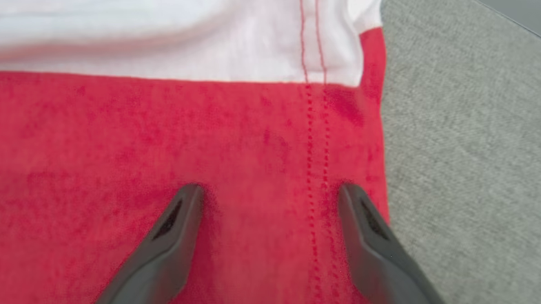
distance camera the spot at pixel (493, 144)
Report lengths in meters. A rough figure will do.
0.10
distance camera the spot at pixel (411, 172)
Report lengths in meters. A rough figure will do.
0.09
distance camera the spot at pixel (405, 223)
Report lengths in meters. A rough figure will do.
0.09
distance camera the spot at pixel (440, 67)
Report lengths in meters. A rough figure will do.
0.10
distance camera the spot at pixel (523, 162)
Report lengths in meters. A rough figure will do.
0.09
distance camera the spot at pixel (410, 129)
Report lengths in meters. A rough figure will do.
0.10
